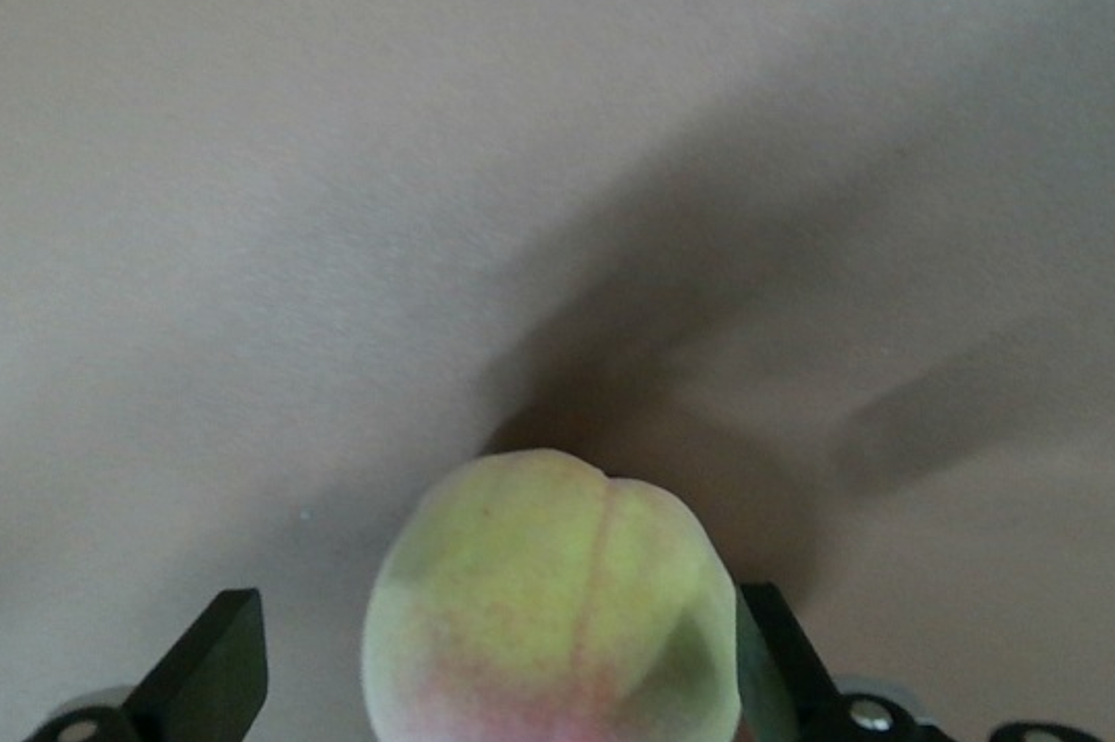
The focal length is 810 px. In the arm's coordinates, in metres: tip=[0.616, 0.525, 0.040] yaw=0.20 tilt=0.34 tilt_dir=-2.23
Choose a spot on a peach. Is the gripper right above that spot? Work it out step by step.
Peach: pixel (552, 626)
Spot straight below the gripper: (501, 599)
Offset right in the picture ≈ 0.016 m
Offset up in the picture ≈ 0.012 m, after correcting for the viewing angle (in raw pixels, the point is below the landing spot)
Picture right, in the arm's axes = (cos(yaw), sin(yaw)) = (cos(0.20), sin(0.20)) = (0.980, 0.199)
Picture up, in the arm's axes = (-sin(yaw), cos(yaw)) = (-0.199, 0.980)
Move = offset right × picture right + offset up × picture up = 0.016 × (0.980, 0.199) + 0.012 × (-0.199, 0.980) = (0.013, 0.015) m
New position = tip + move = (0.616, 0.525) + (0.013, 0.015) = (0.629, 0.540) m
Length of the move = √(0.013² + 0.015²) = 0.01985 m
Lined up (within 0.02 m)? 0.01985 < 0.02, so yes
